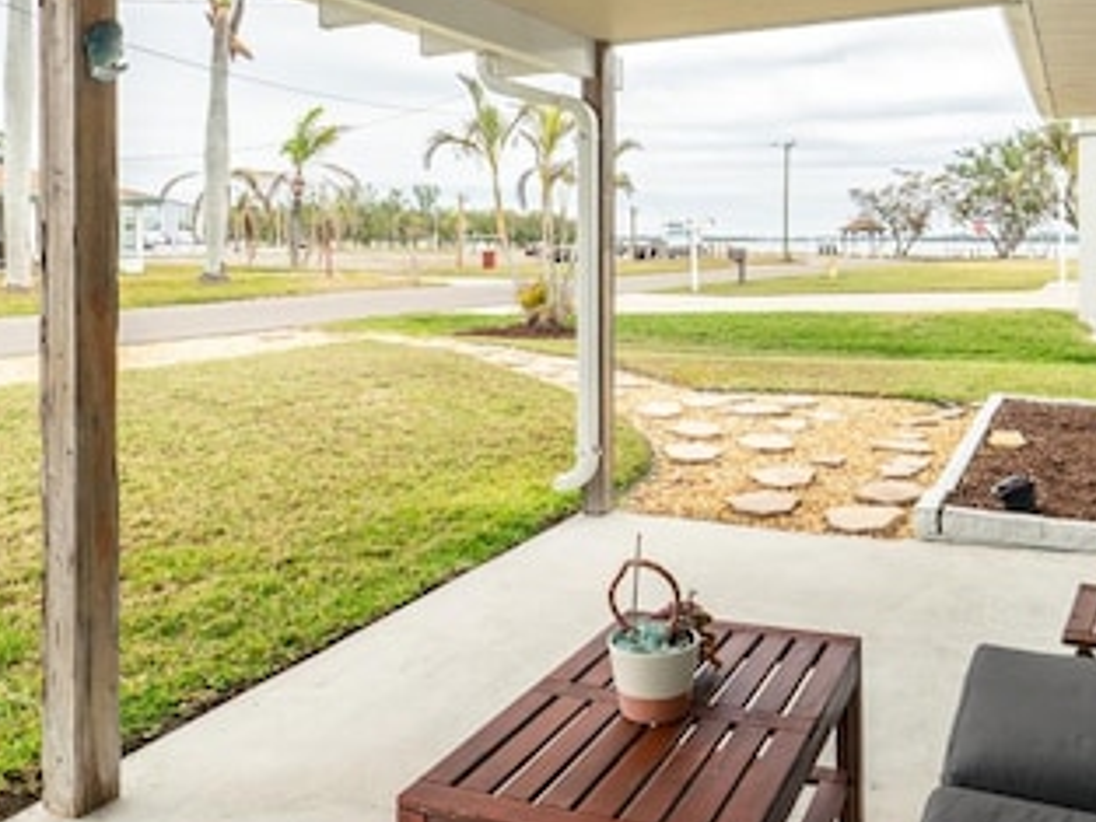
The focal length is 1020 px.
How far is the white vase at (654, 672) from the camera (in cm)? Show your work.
Edge pixels: (648, 632), (648, 726)
Actual size ~ 20.1 cm
Size in the image = 726 - 632 = 94 px
Depth = focal length * actual size / size in the image = 1020 * 20.1 / 94 = 218.1 cm
